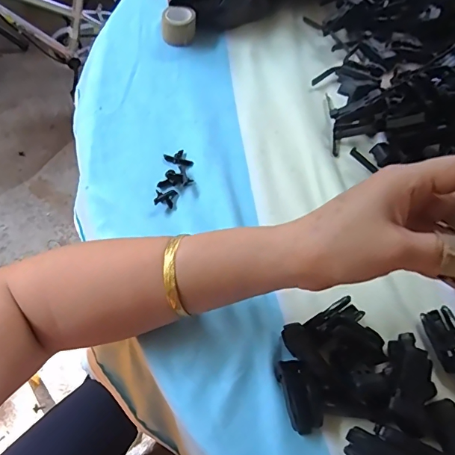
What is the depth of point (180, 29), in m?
0.45
